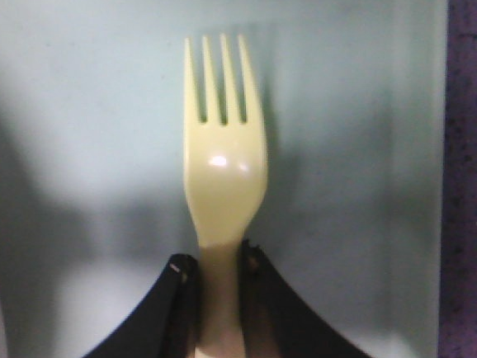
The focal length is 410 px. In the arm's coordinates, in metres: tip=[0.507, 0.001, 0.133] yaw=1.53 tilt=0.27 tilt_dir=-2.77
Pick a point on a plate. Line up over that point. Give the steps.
Plate: at (65, 77)
Spot straight below the gripper: (220, 284)
Error right in the image ~ -0.046 m
Error up in the image ~ 0.060 m
Image right, in the arm's axes = (cos(yaw), sin(yaw)) = (cos(1.53), sin(1.53)) = (0.041, 0.999)
Image up, in the arm's axes = (-sin(yaw), cos(yaw)) = (-0.999, 0.041)
Move = error right * image right + error up * image up = -0.046 * (0.041, 0.999) + 0.060 * (-0.999, 0.041) = (-0.062, -0.043) m
Target = tip + move = (0.507, 0.001) + (-0.062, -0.043) = (0.445, -0.042) m
Distance to move = sqrt((-0.062)**2 + (-0.043)**2) = 0.075 m
Lined up before moving (within 0.02 m)? 0.075 >= 0.02, so no
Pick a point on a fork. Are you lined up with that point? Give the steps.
Fork: at (224, 151)
Spot straight below the gripper: (220, 284)
Error right in the image ~ 0.001 m
Error up in the image ~ 0.038 m
Image right, in the arm's axes = (cos(yaw), sin(yaw)) = (cos(1.53), sin(1.53)) = (0.041, 0.999)
Image up, in the arm's axes = (-sin(yaw), cos(yaw)) = (-0.999, 0.041)
Move = error right * image right + error up * image up = 0.001 * (0.041, 0.999) + 0.038 * (-0.999, 0.041) = (-0.038, 0.003) m
Target = tip + move = (0.507, 0.001) + (-0.038, 0.003) = (0.469, 0.004) m
Distance to move = sqrt((-0.038)**2 + 0.003**2) = 0.038 m
Lined up (within 0.02 m)? 0.038 >= 0.02, so no
